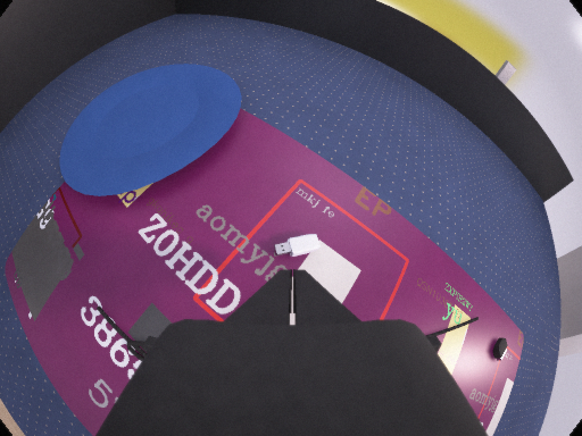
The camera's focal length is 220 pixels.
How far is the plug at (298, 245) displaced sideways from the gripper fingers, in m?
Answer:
Right 0.005 metres.
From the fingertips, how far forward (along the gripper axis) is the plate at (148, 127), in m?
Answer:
0.104 metres.
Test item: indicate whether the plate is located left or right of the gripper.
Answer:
Left.
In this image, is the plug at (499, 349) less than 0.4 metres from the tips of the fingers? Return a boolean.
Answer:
True
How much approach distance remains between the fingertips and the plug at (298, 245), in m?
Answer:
0.041 metres.
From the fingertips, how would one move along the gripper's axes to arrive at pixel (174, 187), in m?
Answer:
Left 0.110 metres, up 0.052 metres, forward 0.064 metres.
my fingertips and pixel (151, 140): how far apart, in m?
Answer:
0.209 metres.
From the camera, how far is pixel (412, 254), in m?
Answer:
0.199 metres.
